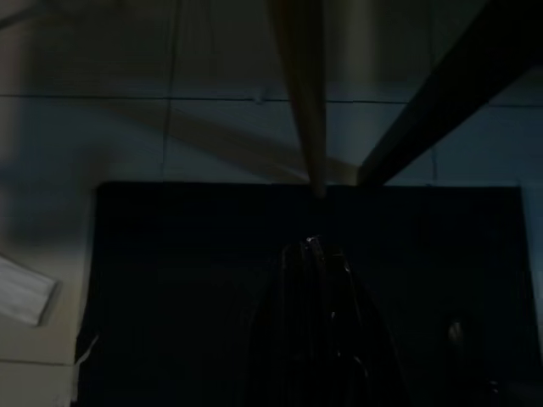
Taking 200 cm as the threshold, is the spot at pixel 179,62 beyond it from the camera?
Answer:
No.
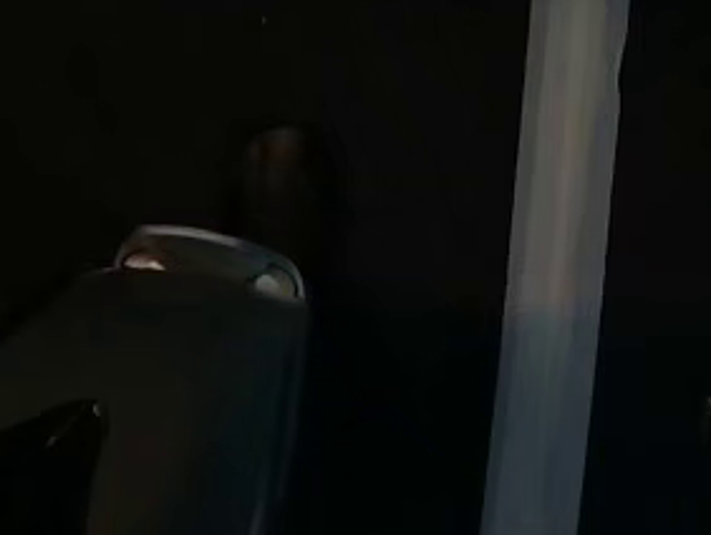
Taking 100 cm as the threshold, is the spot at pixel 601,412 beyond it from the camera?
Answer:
No.
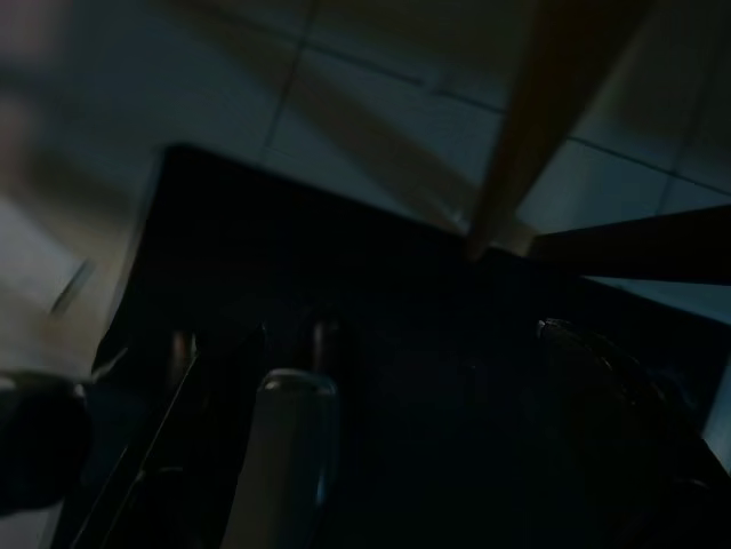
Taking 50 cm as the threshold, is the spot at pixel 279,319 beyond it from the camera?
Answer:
Yes.
